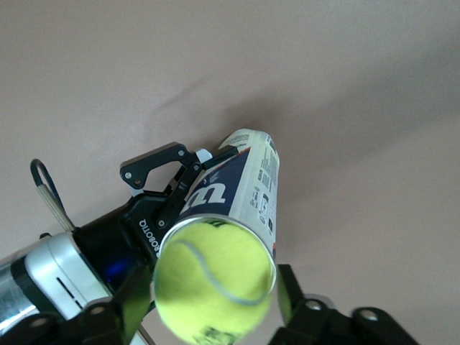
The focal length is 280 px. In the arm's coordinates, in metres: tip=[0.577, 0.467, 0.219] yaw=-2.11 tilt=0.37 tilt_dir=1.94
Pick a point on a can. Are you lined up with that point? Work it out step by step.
Can: at (235, 193)
Where the gripper would land: (213, 274)
Gap right in the picture ≈ 0.005 m
Gap up in the picture ≈ 0.034 m
Picture right, in the arm's axes = (cos(yaw), sin(yaw)) = (cos(-2.11), sin(-2.11)) = (-0.513, -0.858)
Picture up, in the arm's axes = (-sin(yaw), cos(yaw)) = (0.858, -0.513)
Move = gap right × picture right + gap up × picture up = 0.005 × (-0.513, -0.858) + 0.034 × (0.858, -0.513) = (0.027, -0.022) m
Target = tip + move = (0.577, 0.467) + (0.027, -0.022) = (0.604, 0.445) m
Length of the move = √(0.027² + (-0.022)²) = 0.035 m
Lined up (within 0.02 m)? 0.035 ≥ 0.02, so no
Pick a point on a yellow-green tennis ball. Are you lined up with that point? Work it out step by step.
Yellow-green tennis ball: at (213, 280)
Where the gripper would land: (213, 274)
Gap right in the picture ≈ 0.006 m
Gap up in the picture ≈ 0.014 m (measured parallel to the ground, though from here the point appears below the landing spot)
Picture right, in the arm's axes = (cos(yaw), sin(yaw)) = (cos(-2.11), sin(-2.11)) = (-0.513, -0.858)
Picture up, in the arm's axes = (-sin(yaw), cos(yaw)) = (0.858, -0.513)
Move = gap right × picture right + gap up × picture up = 0.006 × (-0.513, -0.858) + 0.014 × (0.858, -0.513) = (0.009, -0.012) m
Target = tip + move = (0.577, 0.467) + (0.009, -0.012) = (0.586, 0.455) m
Length of the move = √(0.009² + (-0.012)²) = 0.015 m
Lined up (within 0.02 m)? 0.015 < 0.02, so yes
